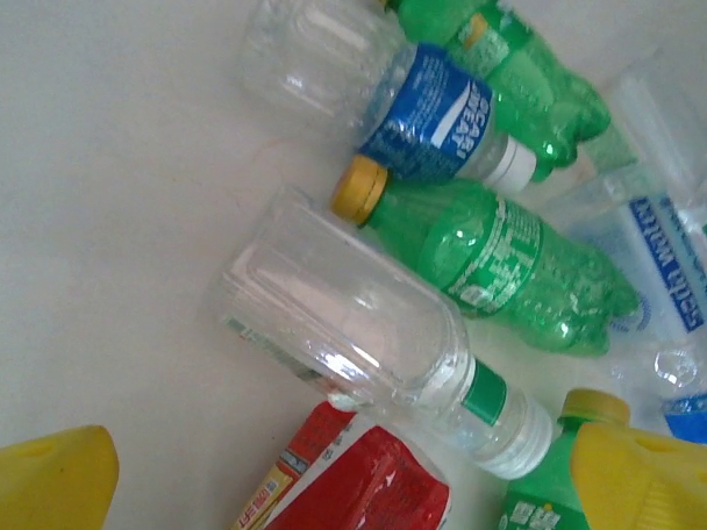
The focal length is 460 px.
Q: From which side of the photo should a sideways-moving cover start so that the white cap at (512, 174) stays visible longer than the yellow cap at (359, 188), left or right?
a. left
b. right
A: a
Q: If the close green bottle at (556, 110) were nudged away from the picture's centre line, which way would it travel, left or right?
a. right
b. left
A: a
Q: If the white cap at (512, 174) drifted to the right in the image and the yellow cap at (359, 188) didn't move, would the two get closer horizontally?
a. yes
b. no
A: b
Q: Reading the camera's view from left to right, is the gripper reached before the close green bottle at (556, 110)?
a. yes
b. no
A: a
